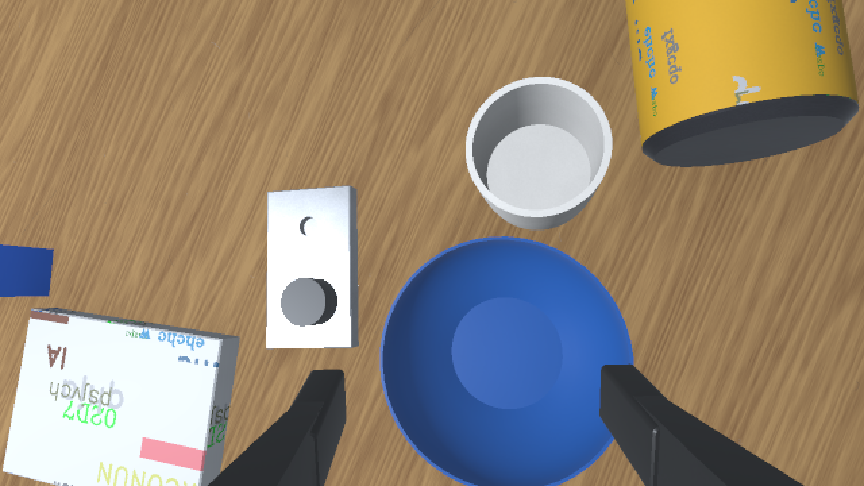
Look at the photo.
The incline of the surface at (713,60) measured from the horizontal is 27 degrees.
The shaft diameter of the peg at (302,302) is 2 cm.
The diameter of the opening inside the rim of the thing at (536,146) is 5 cm.
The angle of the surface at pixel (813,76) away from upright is 74 degrees.
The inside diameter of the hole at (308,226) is 1 cm.
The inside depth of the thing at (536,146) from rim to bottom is 4 cm.
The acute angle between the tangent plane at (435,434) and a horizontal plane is 58 degrees.
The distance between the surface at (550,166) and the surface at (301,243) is 12 cm.
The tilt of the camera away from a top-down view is 14 degrees.
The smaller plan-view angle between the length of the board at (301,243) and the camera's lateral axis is 88 degrees.
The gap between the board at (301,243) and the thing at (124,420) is 2 cm.
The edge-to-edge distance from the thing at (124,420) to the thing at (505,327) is 9 cm.
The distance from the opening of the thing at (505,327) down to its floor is 3 cm.
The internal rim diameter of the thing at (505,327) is 9 cm.
